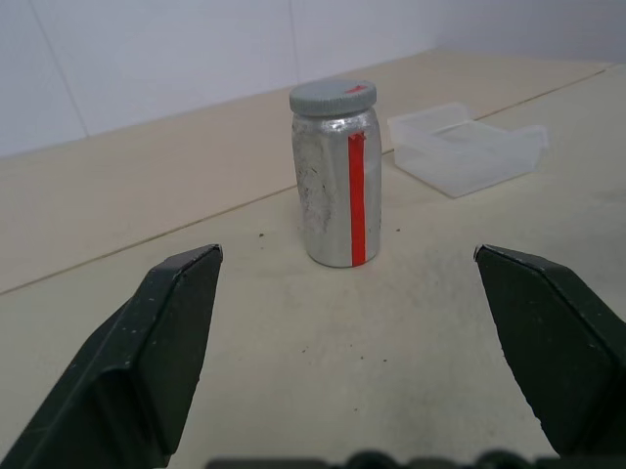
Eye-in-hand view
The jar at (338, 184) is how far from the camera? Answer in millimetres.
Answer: That's 223 millimetres.
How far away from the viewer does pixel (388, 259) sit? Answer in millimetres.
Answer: Somewhere near 254 millimetres.
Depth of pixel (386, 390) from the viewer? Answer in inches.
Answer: Depth: 7 inches.
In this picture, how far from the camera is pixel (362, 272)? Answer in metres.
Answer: The depth is 0.25 metres.
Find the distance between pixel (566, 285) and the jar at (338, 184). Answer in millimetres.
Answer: Roughly 160 millimetres in a straight line.
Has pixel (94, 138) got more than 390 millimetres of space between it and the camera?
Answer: yes
